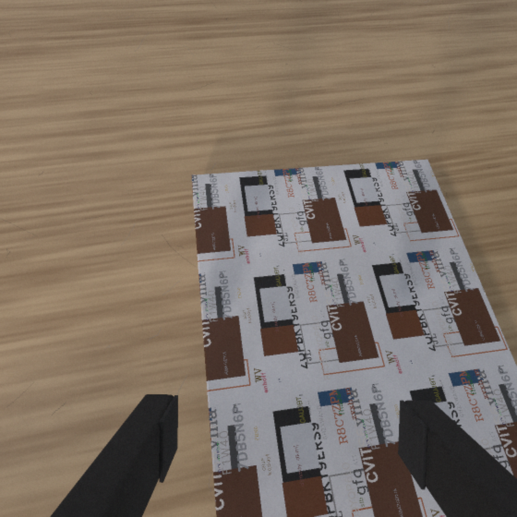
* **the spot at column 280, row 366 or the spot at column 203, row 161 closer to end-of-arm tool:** the spot at column 280, row 366
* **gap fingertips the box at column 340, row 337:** 2.3 in
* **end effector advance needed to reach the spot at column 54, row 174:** 4.3 in
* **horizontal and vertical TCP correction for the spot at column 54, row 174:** left: 5.6 in, then up: 4.2 in
